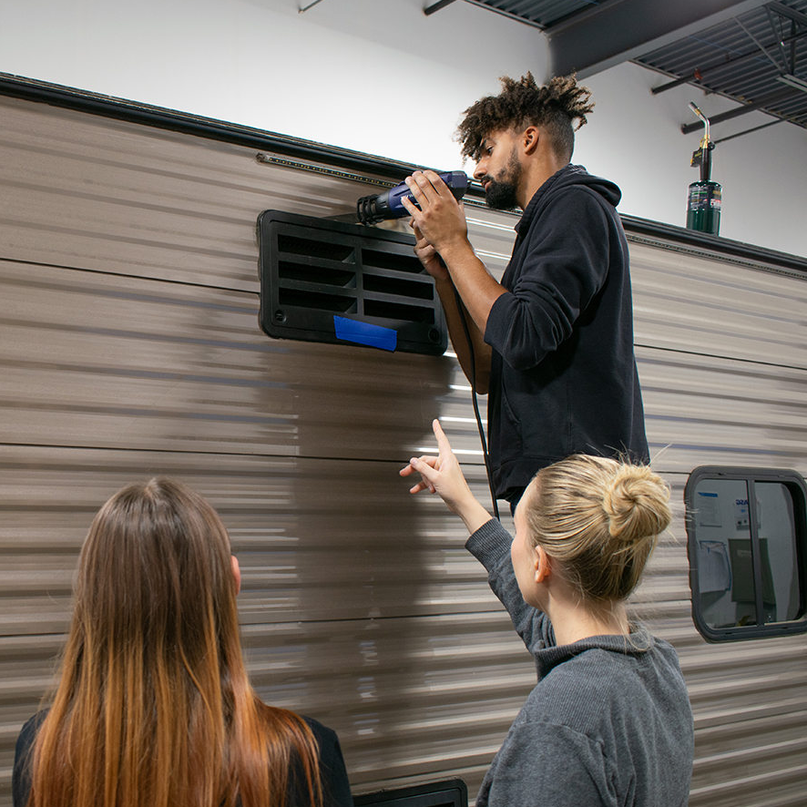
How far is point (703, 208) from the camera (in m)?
3.275
